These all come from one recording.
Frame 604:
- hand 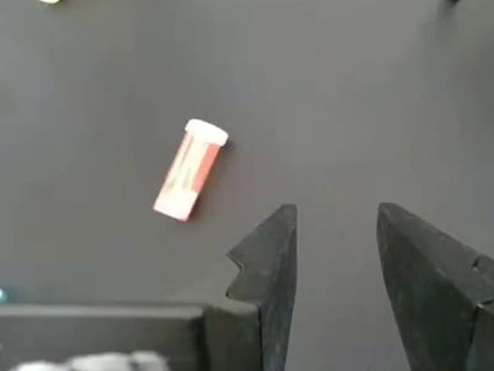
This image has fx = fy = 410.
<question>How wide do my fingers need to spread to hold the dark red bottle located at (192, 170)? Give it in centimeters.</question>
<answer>2.4 cm</answer>
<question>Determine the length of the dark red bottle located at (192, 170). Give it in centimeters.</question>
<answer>6.3 cm</answer>
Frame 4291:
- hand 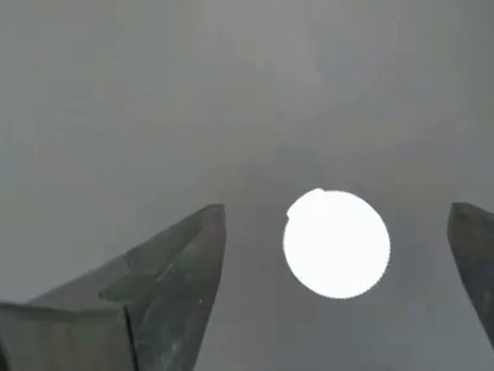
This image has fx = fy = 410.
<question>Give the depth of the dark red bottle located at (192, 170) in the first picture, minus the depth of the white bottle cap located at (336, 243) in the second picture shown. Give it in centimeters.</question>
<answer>15.4 cm</answer>
